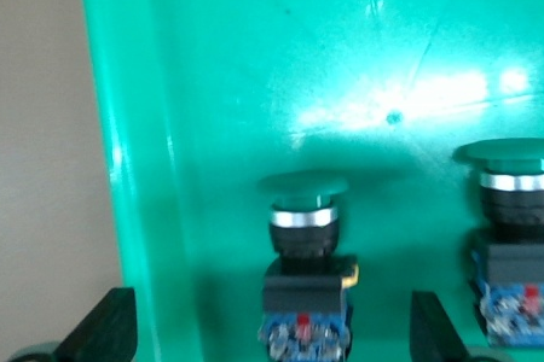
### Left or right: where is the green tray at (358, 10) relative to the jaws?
Right for the green tray.

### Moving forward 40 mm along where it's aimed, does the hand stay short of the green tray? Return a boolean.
true

